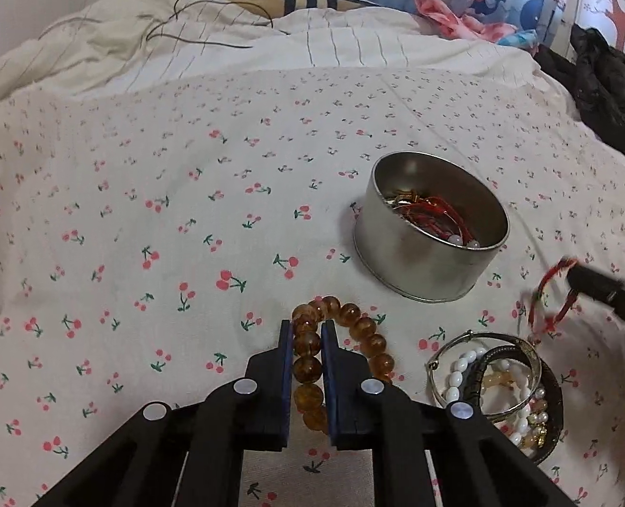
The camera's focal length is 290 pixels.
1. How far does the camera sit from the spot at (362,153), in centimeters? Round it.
27 cm.
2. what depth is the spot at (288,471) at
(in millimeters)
105 mm.
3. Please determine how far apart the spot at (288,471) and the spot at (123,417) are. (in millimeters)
88 mm.
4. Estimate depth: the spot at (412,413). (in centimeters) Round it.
7 cm.
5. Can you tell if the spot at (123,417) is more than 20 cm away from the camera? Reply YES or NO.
NO.
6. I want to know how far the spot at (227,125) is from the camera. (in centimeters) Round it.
28 cm.
